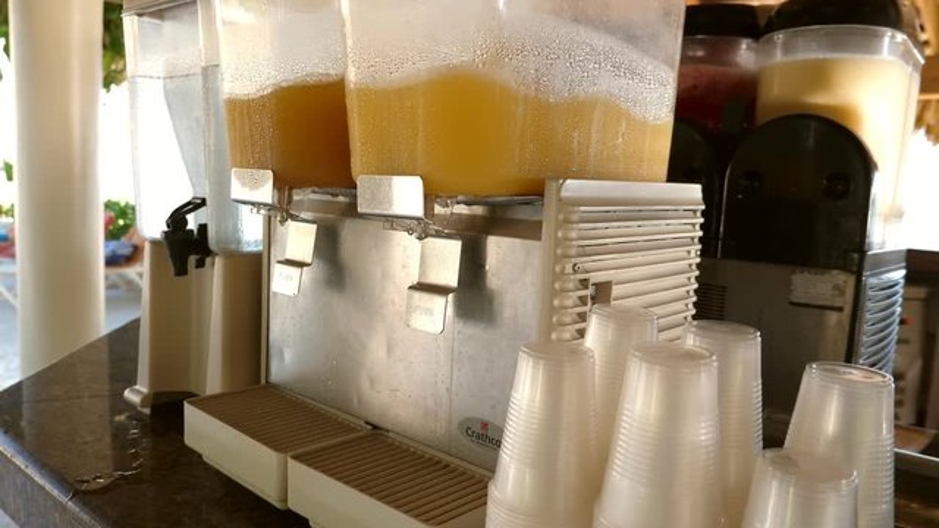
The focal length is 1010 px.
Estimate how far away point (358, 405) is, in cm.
100.6
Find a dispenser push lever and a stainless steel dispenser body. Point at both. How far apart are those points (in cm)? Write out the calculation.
Dispenser push lever: at (187, 238), depth ≈ 115.3 cm
Stainless steel dispenser body: at (464, 298), depth ≈ 90.1 cm
Difference in the image plane ≈ 32.3 cm
Depth difference = 115.3 − 90.1 = 25.2 cm
Straight-line distance = √(difference in the image plane² + depth difference²) = √(32.3² + 25.2²) = 41.0 cm
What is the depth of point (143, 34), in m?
1.29
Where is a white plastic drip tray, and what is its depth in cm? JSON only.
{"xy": [261, 434], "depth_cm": 95.6}
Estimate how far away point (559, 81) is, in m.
0.84
